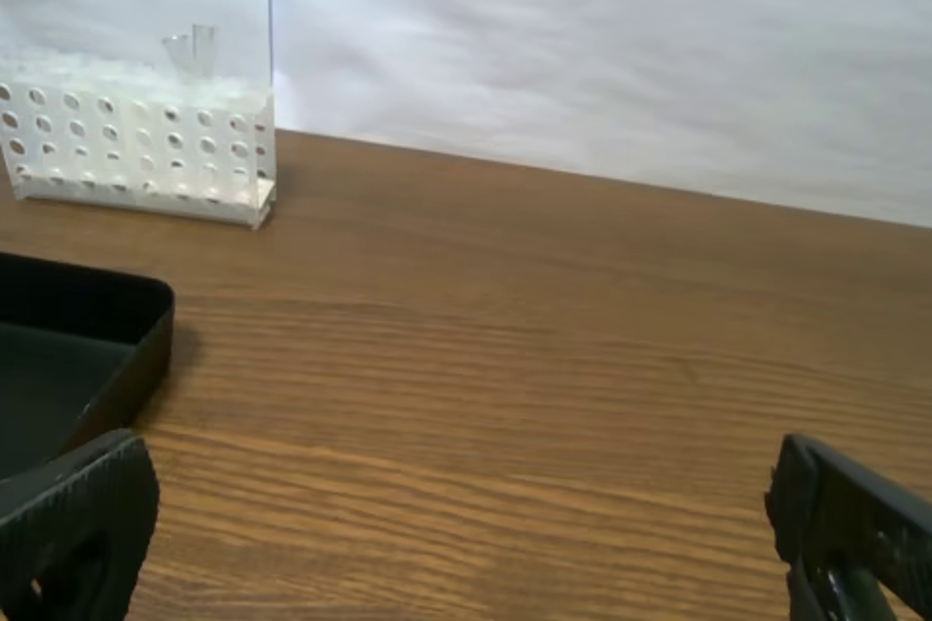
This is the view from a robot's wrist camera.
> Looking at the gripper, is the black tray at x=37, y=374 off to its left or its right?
Left.
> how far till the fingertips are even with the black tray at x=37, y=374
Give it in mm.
About 182 millimeters.
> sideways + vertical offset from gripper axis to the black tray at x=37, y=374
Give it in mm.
218 millimeters to the left, 122 millimeters down.
